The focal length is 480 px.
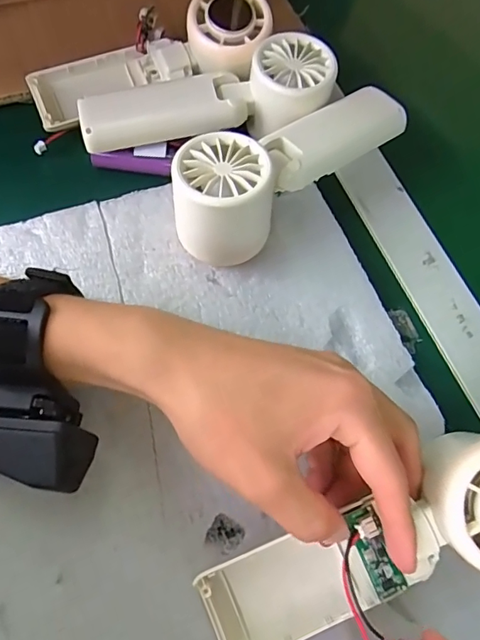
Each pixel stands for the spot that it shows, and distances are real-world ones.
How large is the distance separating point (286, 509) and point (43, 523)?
0.411 feet

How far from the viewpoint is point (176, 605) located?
22.8cm

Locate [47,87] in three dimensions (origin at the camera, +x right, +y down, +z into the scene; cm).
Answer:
(-13.3, -16.1, 33.5)

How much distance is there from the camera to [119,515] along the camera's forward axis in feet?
0.79

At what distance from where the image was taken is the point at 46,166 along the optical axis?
329 millimetres

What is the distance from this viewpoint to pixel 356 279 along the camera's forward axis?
11.71 inches

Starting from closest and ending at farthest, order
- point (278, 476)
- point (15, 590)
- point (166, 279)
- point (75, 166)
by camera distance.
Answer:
point (278, 476)
point (15, 590)
point (166, 279)
point (75, 166)

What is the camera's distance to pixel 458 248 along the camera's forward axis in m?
0.84

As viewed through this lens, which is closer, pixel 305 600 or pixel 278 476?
pixel 278 476

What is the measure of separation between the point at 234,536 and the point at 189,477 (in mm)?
37

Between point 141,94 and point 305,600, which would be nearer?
point 305,600

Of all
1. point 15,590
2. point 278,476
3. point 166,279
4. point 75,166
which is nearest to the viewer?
point 278,476

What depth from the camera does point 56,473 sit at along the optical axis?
20.3cm

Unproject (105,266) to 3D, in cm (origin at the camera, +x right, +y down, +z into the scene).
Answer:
(-8.0, -3.2, 29.0)

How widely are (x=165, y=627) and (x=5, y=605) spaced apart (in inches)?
2.87

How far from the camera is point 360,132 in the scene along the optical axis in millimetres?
302

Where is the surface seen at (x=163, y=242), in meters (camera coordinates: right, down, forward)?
(-0.048, -0.048, 0.299)

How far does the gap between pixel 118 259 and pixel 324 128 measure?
0.15 metres

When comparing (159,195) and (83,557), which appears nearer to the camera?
(83,557)

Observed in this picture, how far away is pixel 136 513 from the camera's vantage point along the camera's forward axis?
24.2 cm

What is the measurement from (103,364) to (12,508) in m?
0.10

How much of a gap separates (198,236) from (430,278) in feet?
0.51

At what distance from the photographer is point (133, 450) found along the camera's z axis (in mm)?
254
